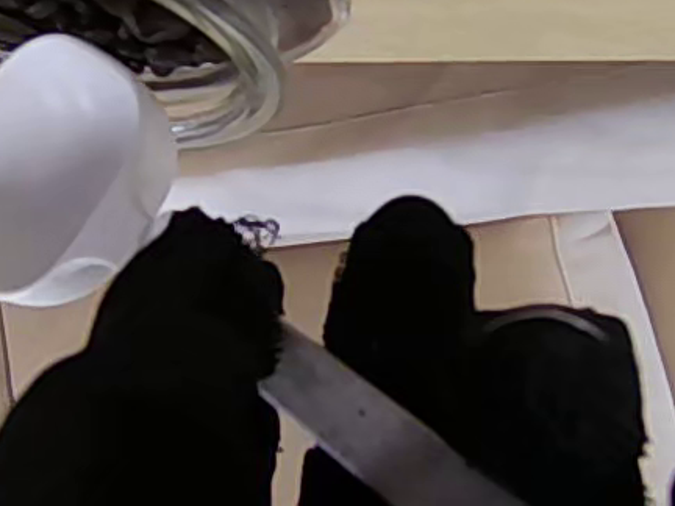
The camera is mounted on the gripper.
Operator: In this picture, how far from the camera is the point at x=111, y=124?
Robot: around 13.3 cm
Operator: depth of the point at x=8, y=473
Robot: around 7.1 cm
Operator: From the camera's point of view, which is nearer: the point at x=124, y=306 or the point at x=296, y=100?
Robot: the point at x=124, y=306
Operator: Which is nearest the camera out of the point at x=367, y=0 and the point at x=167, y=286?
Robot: the point at x=167, y=286
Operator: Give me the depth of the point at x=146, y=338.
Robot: around 8.3 cm
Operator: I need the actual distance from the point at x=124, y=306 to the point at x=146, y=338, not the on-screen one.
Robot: around 0.8 cm
